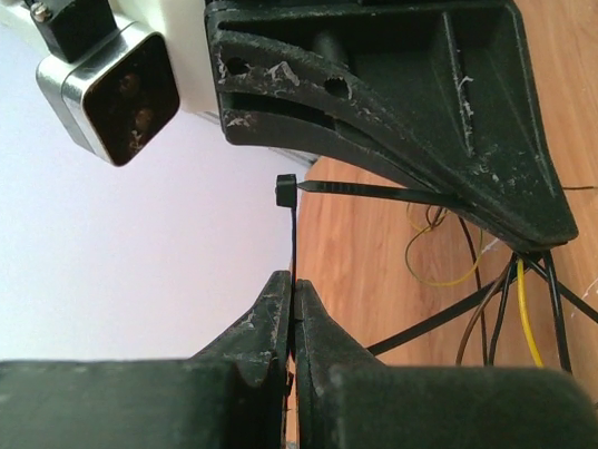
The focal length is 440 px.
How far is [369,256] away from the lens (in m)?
0.507

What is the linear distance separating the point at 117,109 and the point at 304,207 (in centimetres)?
64.0

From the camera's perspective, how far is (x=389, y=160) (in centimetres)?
14.7

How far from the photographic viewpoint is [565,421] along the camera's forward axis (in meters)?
0.031

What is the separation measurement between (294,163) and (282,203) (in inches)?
31.53

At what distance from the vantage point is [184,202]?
737 mm

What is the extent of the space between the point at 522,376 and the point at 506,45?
140 millimetres

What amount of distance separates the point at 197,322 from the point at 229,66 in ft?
1.835

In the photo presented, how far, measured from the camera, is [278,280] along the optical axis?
0.138m

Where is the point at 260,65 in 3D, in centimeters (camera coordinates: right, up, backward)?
(-1.2, 5.0, -13.6)

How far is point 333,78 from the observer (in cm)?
13.3

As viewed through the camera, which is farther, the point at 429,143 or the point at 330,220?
the point at 330,220

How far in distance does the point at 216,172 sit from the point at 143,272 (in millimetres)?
241

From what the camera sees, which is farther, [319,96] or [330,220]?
[330,220]

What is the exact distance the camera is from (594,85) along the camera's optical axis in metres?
0.307

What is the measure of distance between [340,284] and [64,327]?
366 mm

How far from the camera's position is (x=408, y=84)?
0.145m

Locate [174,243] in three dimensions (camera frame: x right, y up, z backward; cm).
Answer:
(-19.9, -3.0, -69.1)

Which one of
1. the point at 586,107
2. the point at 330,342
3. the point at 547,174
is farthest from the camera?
the point at 586,107

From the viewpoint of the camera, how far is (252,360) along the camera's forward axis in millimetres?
76

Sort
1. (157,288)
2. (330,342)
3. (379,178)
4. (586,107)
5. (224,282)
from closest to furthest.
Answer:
1. (330,342)
2. (586,107)
3. (379,178)
4. (157,288)
5. (224,282)

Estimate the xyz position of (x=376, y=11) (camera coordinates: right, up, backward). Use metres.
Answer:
(0.024, 0.067, -0.138)

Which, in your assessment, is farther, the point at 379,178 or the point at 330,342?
the point at 379,178
